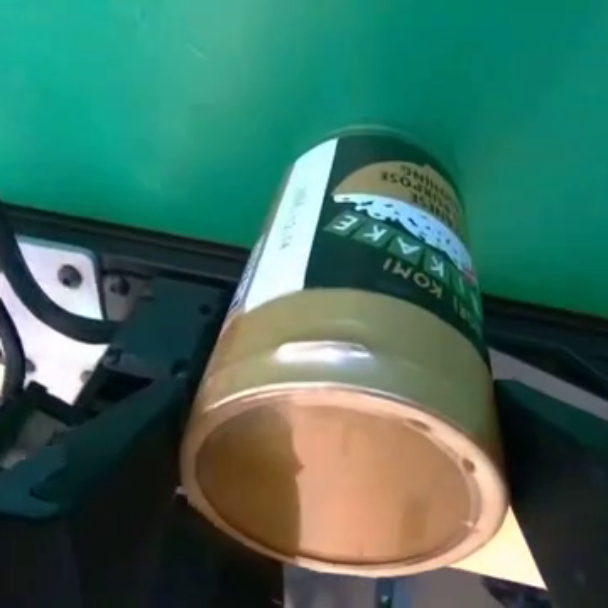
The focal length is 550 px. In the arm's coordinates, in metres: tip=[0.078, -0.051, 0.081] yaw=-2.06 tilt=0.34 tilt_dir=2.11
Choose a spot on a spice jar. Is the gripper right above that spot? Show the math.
Spice jar: at (345, 397)
Going straight down, the gripper lands at: (324, 405)
Gap right in the image ≈ 0.004 m
Gap up in the image ≈ 0.022 m
Image right, in the arm's axes = (cos(yaw), sin(yaw)) = (cos(-2.06), sin(-2.06)) = (-0.470, -0.883)
Image up, in the arm's axes = (-sin(yaw), cos(yaw)) = (0.883, -0.470)
Move = gap right × image right + gap up × image up = 0.004 × (-0.470, -0.883) + 0.022 × (0.883, -0.470) = (0.018, -0.014) m
New position = tip + move = (0.078, -0.051) + (0.018, -0.014) = (0.096, -0.065) m
Distance to move = √(0.018² + (-0.014)²) = 0.023 m
Lined up (within 0.02 m)? 0.023 ≥ 0.02, so no
